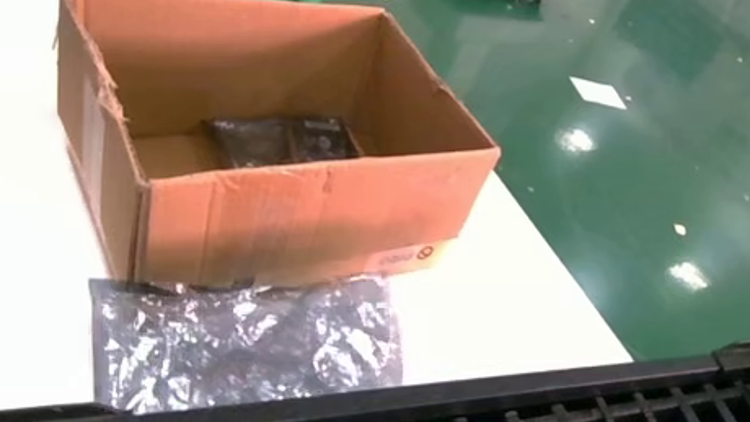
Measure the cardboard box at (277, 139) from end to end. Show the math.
Physical size ~ 38.0 cm
Opposite edges: (66, 128), (497, 152)
Apparent size = sqrt((497 - 66)**2 + (152 - 128)**2) = 432 px
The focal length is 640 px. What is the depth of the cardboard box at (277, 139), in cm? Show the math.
Depth = focal length * physical size / apparent size = 640 * 38.0 / 432 = 56.3 cm
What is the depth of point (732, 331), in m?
2.102
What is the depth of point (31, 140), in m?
0.598
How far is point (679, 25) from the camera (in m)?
4.426
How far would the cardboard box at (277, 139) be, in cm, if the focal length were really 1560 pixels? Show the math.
Depth = focal length * physical size / apparent size = 1560 * 38.0 / 432 = 137.2 cm
